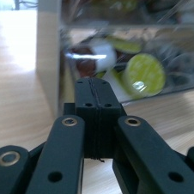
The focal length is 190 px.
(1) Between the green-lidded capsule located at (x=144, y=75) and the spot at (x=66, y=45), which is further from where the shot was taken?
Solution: The green-lidded capsule located at (x=144, y=75).
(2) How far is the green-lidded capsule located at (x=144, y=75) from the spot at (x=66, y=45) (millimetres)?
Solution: About 102 millimetres.
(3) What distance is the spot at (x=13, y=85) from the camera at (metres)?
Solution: About 0.290 metres.
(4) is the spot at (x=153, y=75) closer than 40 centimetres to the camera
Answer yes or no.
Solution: Yes.
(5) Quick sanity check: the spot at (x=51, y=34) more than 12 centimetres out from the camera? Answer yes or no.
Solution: Yes.
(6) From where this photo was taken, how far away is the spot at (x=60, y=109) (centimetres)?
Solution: About 25.0 centimetres.
